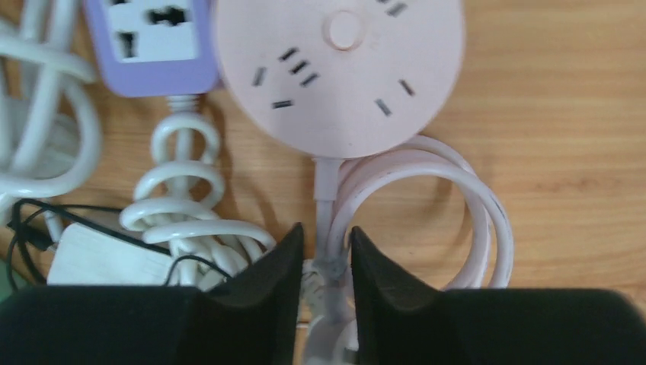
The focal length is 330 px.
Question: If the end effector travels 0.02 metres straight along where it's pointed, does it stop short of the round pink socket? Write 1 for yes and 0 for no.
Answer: 1

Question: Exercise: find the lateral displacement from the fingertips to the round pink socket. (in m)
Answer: Right: 0.005 metres

